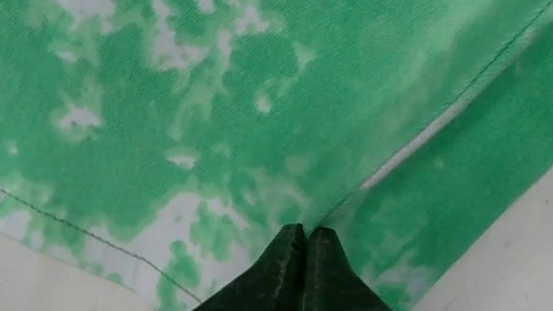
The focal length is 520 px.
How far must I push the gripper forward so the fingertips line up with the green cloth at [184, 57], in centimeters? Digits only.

3.6

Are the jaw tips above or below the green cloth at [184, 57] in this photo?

below

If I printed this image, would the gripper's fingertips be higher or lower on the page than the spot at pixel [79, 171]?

lower

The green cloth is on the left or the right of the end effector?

left

